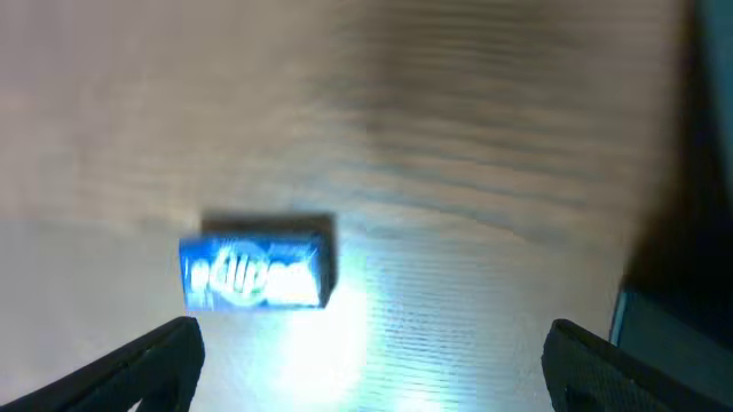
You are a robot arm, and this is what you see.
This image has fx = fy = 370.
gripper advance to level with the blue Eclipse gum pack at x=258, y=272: 84 millimetres.
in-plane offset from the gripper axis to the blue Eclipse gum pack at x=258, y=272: 56 millimetres left / 41 millimetres down.
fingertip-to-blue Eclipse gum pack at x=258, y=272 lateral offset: 56 millimetres left.
